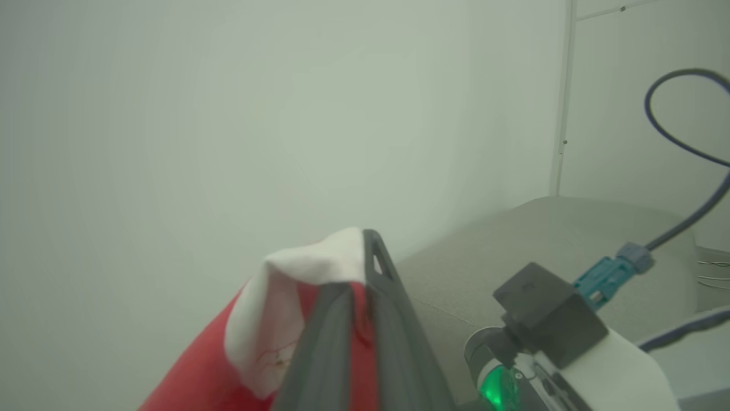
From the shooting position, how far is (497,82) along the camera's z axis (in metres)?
0.998

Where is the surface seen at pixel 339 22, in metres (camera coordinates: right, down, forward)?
(-0.063, -0.433, 0.603)

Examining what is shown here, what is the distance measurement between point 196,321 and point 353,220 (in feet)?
1.351

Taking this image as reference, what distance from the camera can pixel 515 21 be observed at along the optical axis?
93.9 centimetres

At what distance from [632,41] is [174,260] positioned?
129.9cm

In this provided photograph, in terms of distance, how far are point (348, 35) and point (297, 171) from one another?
332 mm

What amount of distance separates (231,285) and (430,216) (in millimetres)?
637

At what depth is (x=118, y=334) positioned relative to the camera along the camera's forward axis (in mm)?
457

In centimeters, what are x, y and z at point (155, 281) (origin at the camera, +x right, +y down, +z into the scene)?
(-37.8, 11.3, 48.0)

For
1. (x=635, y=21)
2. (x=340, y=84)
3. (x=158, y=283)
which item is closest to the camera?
(x=158, y=283)

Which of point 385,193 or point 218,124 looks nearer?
point 218,124

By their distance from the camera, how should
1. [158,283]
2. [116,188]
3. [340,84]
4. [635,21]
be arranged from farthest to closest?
[635,21] → [340,84] → [158,283] → [116,188]

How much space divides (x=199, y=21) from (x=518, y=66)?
3.449 feet

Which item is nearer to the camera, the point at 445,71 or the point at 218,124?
the point at 218,124

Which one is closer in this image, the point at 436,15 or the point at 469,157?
the point at 436,15

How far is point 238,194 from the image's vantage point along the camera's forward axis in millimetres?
544

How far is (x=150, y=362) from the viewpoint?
19.54 inches

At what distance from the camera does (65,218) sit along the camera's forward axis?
1.273ft

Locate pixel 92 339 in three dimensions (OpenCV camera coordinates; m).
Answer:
(-0.460, 0.203, 0.433)

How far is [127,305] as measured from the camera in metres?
0.458

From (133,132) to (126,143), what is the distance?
0.79 inches

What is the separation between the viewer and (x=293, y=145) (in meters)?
0.595

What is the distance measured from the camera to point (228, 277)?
561mm
